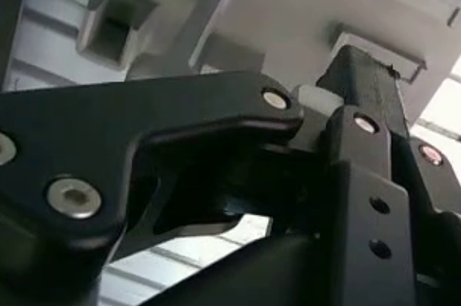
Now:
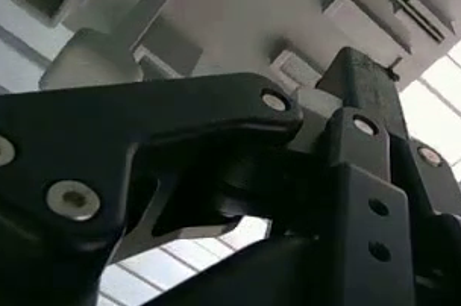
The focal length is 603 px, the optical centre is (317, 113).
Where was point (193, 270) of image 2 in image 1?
hidden
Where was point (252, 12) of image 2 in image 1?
[301, 5]
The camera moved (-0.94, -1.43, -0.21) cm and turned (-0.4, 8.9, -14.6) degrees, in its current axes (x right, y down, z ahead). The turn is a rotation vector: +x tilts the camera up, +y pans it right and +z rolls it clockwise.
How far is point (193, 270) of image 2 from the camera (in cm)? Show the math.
In image 1: hidden, so can't triangulate
Depth ≈ 47.7 cm
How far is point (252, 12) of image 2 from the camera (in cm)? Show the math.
In image 1: (301, 5)
Lens distortion: small
Without the rotation = (301, 5) rotated by (0.4, -8.9, 14.6) degrees = (236, -13)
Parallax in y = -13 - 12 = -25 px
Pixels from centre = -13 - 113 = -126 px
Depth = (focal length · move down - pixels from centre · move ahead) / parallax = (603 · (-1.43) - (-126) · (-0.21)) / (-25) = (-862.29 - 26.46) / (-25) = -888.75 / (-25) = 35.5 cm
